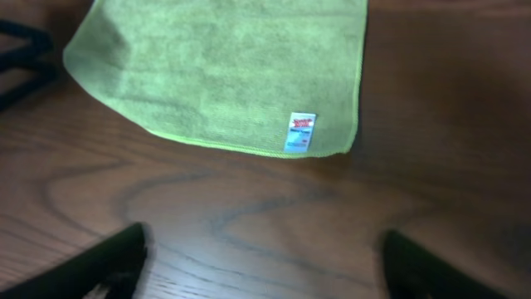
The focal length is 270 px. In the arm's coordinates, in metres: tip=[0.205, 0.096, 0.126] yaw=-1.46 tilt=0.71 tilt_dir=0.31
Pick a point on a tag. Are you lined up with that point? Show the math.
Tag: pixel (303, 120)
Spot straight below the gripper: (291, 232)
Error right in the image ≈ 0.013 m
Error up in the image ≈ 0.095 m
Image right, in the arm's axes = (cos(yaw), sin(yaw)) = (cos(-1.46), sin(-1.46)) = (0.111, -0.994)
Image up, in the arm's axes = (-sin(yaw), cos(yaw)) = (0.994, 0.111)
Move = error right × image right + error up × image up = 0.013 × (0.111, -0.994) + 0.095 × (0.994, 0.111) = (0.096, -0.002) m
Goal = tip + move = (0.205, 0.096) + (0.096, -0.002) = (0.301, 0.094) m
Length of the move = √(0.096² + (-0.002)²) = 0.096 m
Lined up (within 0.02 m)? 0.096 ≥ 0.02, so no
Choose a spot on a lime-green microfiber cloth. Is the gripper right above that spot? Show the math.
Lime-green microfiber cloth: pixel (205, 67)
Spot straight below the gripper: (291, 232)
Error right in the image ≈ -0.081 m
Error up in the image ≈ 0.156 m
Image right, in the arm's axes = (cos(yaw), sin(yaw)) = (cos(-1.46), sin(-1.46)) = (0.111, -0.994)
Image up, in the arm's axes = (-sin(yaw), cos(yaw)) = (0.994, 0.111)
Move = error right × image right + error up × image up = -0.081 × (0.111, -0.994) + 0.156 × (0.994, 0.111) = (0.146, 0.098) m
Goal = tip + move = (0.205, 0.096) + (0.146, 0.098) = (0.351, 0.194) m
Length of the move = √(0.146² + 0.098²) = 0.176 m
Lined up (within 0.02 m)? 0.176 ≥ 0.02, so no
